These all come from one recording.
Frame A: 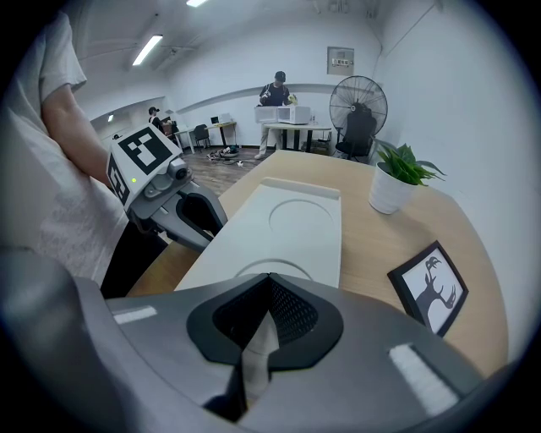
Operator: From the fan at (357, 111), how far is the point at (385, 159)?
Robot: 84.2 in
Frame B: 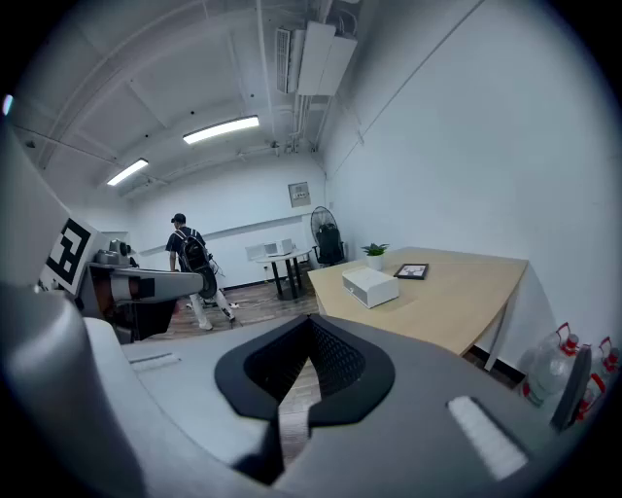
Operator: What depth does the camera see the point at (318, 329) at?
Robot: 3.3 in
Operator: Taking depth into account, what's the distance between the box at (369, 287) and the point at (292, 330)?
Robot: 19.0 in
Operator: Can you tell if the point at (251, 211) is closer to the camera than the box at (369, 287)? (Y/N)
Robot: N
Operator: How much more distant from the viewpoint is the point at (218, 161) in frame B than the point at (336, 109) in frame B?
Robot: 41.1 in
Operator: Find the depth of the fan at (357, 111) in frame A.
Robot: 55.9 in
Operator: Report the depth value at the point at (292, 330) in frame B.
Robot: 3.1 in
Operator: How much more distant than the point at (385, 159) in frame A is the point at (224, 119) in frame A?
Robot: 102.1 in
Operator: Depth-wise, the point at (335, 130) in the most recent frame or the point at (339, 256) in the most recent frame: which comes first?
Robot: the point at (335, 130) in the most recent frame
